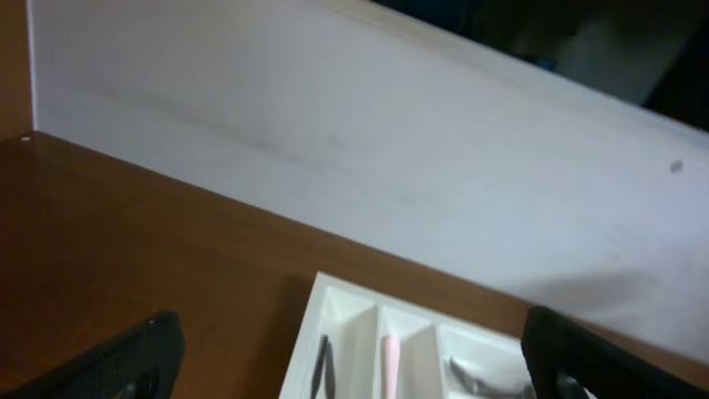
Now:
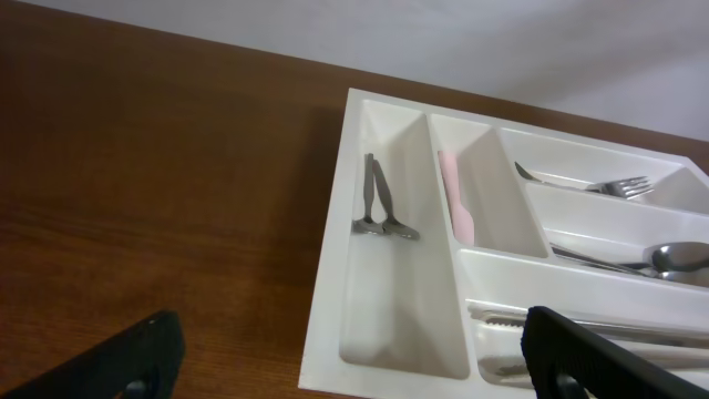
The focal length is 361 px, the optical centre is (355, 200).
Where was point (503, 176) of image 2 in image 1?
[433, 377]
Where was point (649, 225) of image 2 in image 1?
out of view
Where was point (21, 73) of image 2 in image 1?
[43, 218]
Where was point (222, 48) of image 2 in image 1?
[220, 200]
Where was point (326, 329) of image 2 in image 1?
out of view
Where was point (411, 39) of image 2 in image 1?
[380, 218]
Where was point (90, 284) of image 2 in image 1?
out of view
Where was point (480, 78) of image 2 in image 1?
[436, 256]
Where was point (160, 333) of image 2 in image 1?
on the gripper
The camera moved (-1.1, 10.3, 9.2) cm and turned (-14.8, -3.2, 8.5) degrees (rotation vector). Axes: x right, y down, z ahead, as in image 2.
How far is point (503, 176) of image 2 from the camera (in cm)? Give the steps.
Same point in image 1: (433, 377)
Lens distortion: small
Corrected for the turn = (433, 377) rotated by (14.8, 3.2, -8.5) degrees = (464, 261)
Disparity in y = 261 - 176 = 85 px
Pixels from centre = 261 - 200 = 61 px
Depth = (focal length · move down - pixels from centre · move ahead) / disparity = (361 · 10.3 - 61 · 9.2) / 85 = (3718.3 - 561.2) / 85 = 3157.1 / 85 = 37.1 cm
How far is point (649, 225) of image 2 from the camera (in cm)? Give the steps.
Same point in image 1: out of view, so can't triangulate
Depth by eye ≈ 37.1 cm
